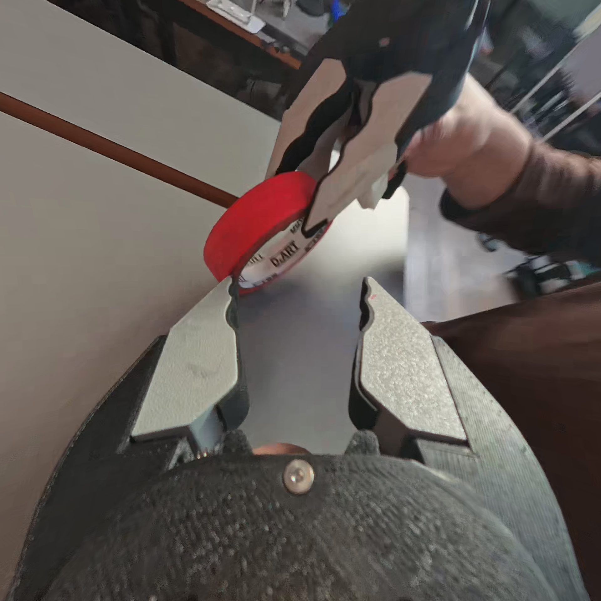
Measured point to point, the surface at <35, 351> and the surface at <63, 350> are 1.3 centimeters apart.
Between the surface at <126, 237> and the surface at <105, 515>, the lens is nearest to the surface at <105, 515>.
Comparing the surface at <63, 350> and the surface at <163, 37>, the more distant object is the surface at <163, 37>.
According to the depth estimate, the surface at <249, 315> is 21.3 centimeters from the camera.
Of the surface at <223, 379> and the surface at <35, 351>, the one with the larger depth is the surface at <35, 351>.
